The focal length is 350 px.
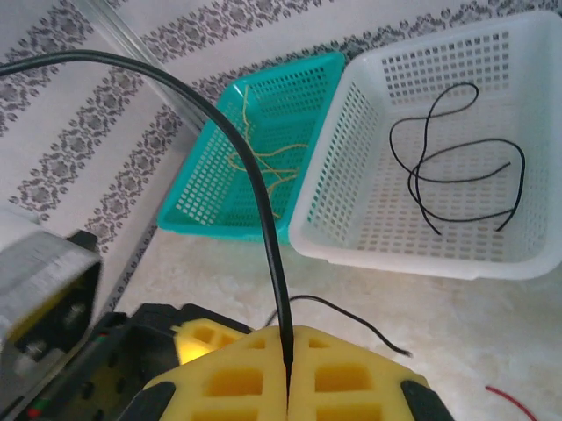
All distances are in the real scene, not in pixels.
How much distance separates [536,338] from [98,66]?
84.1 centimetres

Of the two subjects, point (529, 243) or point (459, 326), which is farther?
point (459, 326)

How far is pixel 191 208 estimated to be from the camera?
1.994 ft

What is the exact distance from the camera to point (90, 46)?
2.258 ft

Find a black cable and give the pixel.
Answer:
(263, 202)

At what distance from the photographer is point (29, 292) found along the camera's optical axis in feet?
0.300

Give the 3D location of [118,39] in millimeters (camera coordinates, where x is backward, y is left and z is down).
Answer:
(-719, 343, -367)

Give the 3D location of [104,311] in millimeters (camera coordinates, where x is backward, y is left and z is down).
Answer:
(-728, 376, 207)

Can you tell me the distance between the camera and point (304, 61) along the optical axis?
60.1 centimetres

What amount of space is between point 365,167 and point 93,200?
547mm

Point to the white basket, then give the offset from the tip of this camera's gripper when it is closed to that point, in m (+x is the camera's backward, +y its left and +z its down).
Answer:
[421,263], offset (-0.222, -0.128, 0.010)

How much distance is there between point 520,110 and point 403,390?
50.9cm

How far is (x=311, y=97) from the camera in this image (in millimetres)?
647

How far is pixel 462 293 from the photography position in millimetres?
384

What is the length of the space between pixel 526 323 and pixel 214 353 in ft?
1.244

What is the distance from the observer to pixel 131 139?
2.527 ft

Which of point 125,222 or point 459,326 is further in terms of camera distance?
point 125,222

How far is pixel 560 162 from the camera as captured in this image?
11.89 inches

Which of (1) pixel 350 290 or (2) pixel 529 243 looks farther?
(1) pixel 350 290
